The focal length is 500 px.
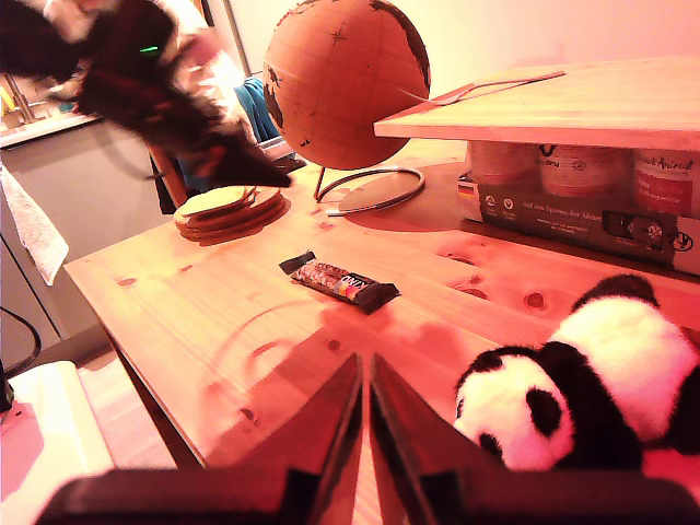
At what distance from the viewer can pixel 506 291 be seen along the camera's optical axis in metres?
0.489

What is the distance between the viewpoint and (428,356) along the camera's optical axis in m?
0.423

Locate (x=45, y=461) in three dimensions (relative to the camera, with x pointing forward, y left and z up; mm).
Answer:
(417, 260, -166)

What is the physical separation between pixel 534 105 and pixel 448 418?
1.169 feet

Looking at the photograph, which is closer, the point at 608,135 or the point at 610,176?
the point at 608,135

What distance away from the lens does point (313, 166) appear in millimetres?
1071

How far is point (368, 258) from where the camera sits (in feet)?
2.026

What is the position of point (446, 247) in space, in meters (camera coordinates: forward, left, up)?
(0.599, -0.109, 0.018)

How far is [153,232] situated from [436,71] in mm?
657

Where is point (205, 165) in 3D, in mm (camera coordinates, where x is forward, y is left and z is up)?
(446, 135, 87)

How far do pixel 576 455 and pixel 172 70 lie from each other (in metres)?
0.439

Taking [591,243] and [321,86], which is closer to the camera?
[591,243]

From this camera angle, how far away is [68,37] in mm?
405

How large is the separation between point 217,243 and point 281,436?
732 millimetres

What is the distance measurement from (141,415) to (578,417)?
5.367 ft

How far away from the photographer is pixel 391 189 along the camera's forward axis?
82.9 centimetres

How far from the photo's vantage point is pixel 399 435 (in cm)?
8.8

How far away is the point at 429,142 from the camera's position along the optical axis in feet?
3.390

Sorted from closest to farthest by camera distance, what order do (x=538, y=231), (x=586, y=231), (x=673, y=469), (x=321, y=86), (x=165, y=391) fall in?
1. (x=673, y=469)
2. (x=165, y=391)
3. (x=586, y=231)
4. (x=538, y=231)
5. (x=321, y=86)

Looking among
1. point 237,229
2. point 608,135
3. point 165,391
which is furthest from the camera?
point 237,229

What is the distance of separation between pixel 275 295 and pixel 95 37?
308 mm

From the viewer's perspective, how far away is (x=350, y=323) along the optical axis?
0.495 meters

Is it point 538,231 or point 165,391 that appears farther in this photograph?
point 538,231
